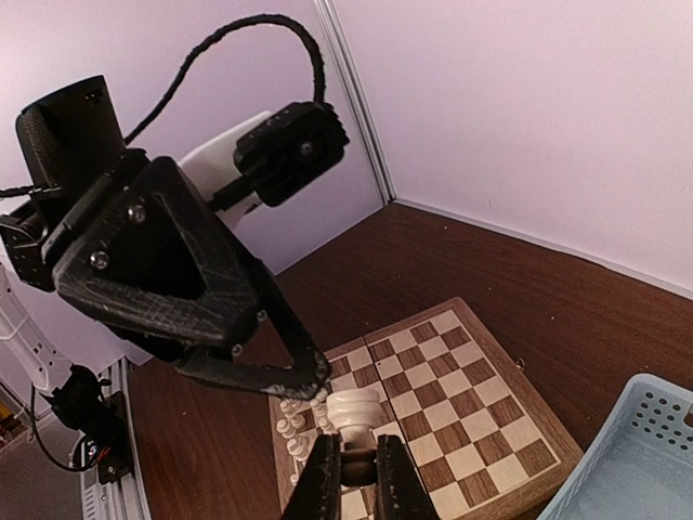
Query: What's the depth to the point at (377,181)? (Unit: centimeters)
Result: 89.1 centimeters from the camera.
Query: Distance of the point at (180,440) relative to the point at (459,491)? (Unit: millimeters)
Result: They're about 387 millimeters apart.
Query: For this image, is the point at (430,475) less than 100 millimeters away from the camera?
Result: nope
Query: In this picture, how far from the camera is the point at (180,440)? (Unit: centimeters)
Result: It's 44.4 centimeters away.
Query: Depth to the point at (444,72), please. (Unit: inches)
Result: The camera is 22.3 inches from the point at (444,72).
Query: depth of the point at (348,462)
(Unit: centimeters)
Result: 7.8 centimeters from the camera.
